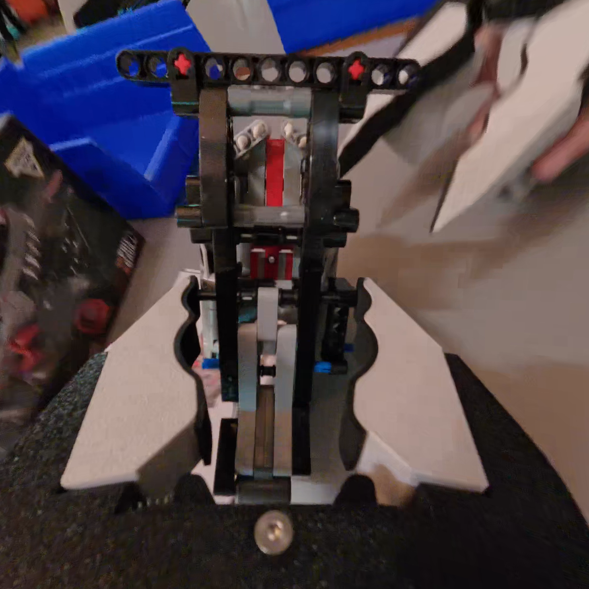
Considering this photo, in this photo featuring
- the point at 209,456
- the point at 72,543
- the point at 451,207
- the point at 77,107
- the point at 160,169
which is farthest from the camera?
the point at 77,107

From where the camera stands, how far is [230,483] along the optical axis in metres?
0.125

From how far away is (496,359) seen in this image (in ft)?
0.643

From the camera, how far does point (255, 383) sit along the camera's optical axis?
0.420ft

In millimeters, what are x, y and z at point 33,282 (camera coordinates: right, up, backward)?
(-185, 9, -218)

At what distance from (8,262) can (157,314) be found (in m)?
0.177

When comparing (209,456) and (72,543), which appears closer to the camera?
(72,543)

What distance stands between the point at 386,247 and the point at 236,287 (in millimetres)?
168

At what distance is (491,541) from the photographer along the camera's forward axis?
5.2 centimetres

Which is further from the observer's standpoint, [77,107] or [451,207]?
[77,107]

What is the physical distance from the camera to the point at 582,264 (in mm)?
211

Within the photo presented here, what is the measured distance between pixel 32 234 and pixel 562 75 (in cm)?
30.0

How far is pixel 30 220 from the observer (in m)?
0.219

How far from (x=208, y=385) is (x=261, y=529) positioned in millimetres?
193

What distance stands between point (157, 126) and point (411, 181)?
1.136 feet

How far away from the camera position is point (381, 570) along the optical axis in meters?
0.045

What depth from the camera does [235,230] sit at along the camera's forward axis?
11.1cm

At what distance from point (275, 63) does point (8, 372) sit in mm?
241

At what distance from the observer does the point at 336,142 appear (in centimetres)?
10.2

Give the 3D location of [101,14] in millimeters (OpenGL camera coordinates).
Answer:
(-304, 437, -511)

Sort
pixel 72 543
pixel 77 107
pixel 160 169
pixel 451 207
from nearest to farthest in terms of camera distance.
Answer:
pixel 72 543 → pixel 451 207 → pixel 160 169 → pixel 77 107

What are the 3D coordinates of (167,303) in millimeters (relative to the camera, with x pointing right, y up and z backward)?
(-45, -3, -110)

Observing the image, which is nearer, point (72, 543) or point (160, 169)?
point (72, 543)
